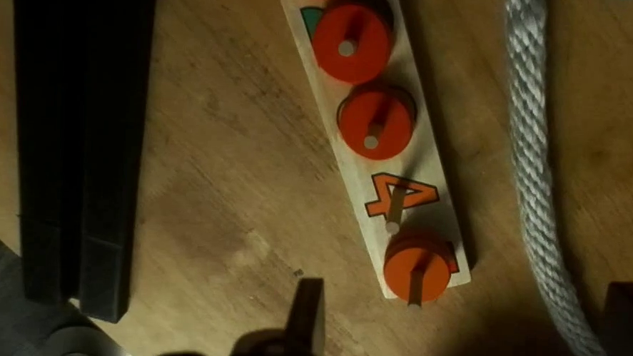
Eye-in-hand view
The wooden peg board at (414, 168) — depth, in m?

The estimated depth of the wooden peg board at (414, 168) from the camera is 0.273 metres.

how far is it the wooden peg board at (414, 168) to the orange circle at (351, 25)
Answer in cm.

Straight-line distance, the wooden peg board at (414, 168) to the orange circle at (351, 25): 7.7 centimetres.

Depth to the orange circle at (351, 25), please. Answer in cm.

The camera is separated from the orange circle at (351, 25) by 23.5 centimetres.

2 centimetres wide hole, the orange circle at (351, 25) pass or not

No.

